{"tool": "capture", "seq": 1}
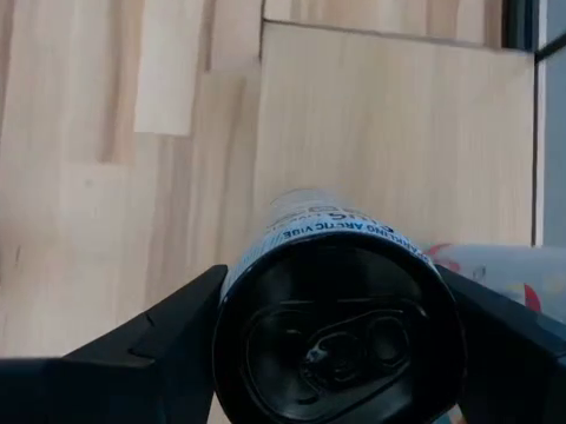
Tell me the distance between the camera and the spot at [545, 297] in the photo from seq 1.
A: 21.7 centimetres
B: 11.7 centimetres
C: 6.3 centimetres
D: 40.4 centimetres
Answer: B
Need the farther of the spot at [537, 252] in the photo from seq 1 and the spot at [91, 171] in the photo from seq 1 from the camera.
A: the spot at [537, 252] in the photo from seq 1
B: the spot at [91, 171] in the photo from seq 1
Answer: B
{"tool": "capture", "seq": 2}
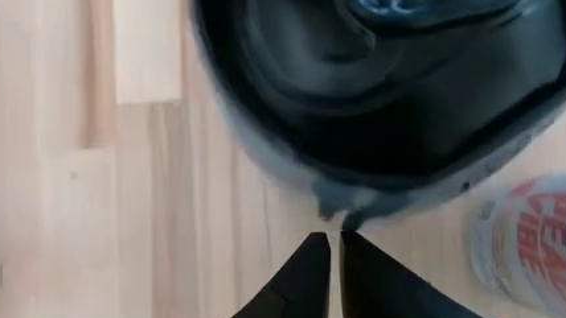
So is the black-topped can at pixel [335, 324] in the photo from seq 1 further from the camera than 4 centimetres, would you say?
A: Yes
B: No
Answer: A
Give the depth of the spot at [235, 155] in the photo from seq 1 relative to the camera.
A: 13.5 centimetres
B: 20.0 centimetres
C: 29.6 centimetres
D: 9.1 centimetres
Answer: C
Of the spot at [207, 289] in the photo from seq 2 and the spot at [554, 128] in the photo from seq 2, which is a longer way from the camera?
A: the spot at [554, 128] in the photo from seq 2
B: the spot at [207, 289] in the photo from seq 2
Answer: B
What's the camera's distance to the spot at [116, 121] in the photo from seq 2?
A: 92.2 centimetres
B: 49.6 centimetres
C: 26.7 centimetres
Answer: C
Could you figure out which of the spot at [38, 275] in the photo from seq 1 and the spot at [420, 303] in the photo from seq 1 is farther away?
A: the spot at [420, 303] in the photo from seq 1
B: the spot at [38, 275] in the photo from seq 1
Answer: B
